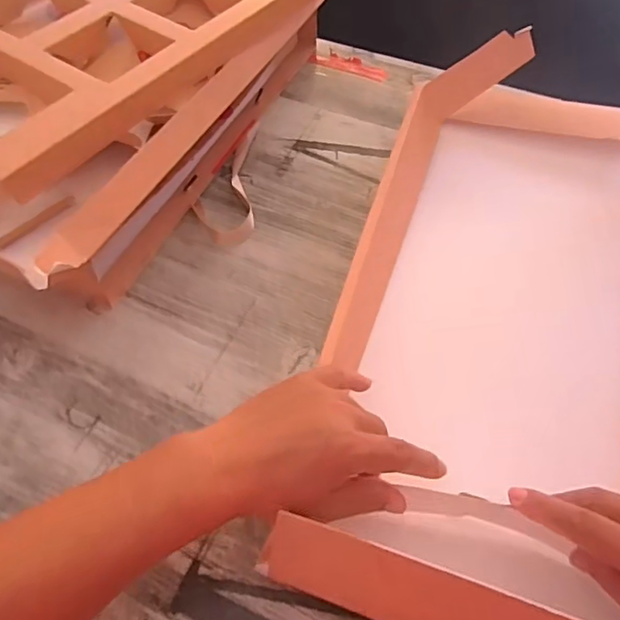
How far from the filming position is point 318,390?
0.380m

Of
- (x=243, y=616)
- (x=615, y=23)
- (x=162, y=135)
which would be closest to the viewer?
(x=243, y=616)

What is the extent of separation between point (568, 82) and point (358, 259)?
816 millimetres

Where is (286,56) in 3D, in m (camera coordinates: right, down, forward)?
(-0.034, -0.366, 0.764)

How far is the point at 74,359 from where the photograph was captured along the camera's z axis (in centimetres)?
52.1

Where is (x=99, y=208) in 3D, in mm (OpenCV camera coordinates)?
(-175, -86, 463)

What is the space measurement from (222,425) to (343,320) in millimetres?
145

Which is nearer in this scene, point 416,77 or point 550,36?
point 416,77

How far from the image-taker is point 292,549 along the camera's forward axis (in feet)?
1.220

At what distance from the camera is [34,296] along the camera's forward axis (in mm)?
555

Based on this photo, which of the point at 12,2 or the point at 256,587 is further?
the point at 12,2

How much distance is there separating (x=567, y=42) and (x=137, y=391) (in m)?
1.001

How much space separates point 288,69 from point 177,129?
29.9 cm

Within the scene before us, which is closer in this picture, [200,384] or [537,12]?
[200,384]

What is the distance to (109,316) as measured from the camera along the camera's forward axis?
544 mm

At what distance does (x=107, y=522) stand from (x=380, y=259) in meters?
0.311

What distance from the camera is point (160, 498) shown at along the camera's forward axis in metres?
0.342

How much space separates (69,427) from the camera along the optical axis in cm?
48.7

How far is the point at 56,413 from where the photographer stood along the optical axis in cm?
49.4

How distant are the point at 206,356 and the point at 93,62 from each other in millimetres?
328

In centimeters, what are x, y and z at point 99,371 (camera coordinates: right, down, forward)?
(-18.6, 5.1, 51.4)

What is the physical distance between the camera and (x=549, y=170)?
62.7 centimetres

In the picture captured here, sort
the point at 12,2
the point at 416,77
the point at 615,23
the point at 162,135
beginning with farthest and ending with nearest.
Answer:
the point at 615,23, the point at 416,77, the point at 12,2, the point at 162,135
